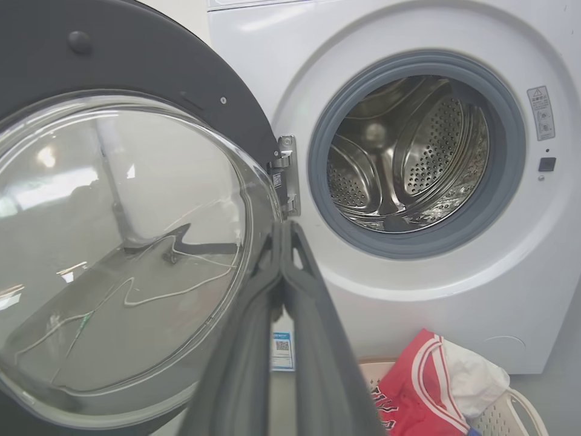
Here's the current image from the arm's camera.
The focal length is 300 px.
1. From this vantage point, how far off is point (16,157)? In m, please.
0.213 m
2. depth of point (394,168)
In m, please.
0.850 m
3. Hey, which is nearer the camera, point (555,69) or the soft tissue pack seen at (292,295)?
not in the image
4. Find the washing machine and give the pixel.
(456,290)
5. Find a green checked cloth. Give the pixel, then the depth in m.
not in frame
